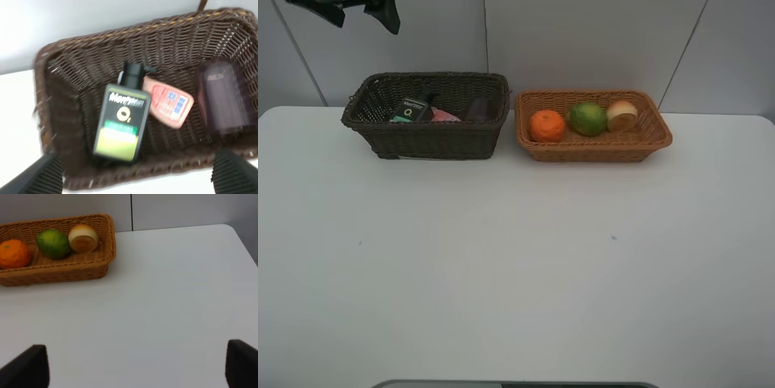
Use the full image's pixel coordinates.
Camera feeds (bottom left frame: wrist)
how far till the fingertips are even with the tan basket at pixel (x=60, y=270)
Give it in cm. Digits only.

37

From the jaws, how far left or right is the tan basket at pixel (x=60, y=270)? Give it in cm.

left by 14

